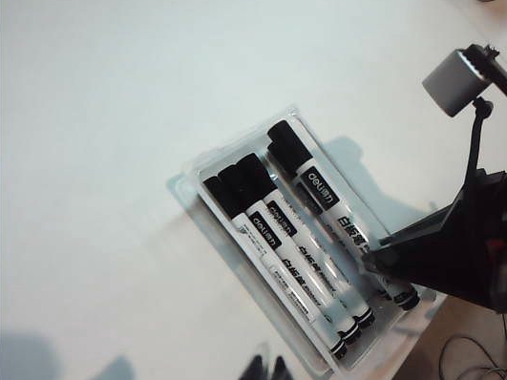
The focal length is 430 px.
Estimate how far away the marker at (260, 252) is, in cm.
27.2
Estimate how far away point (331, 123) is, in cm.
36.3
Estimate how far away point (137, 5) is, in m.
0.324
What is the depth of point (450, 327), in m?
1.280
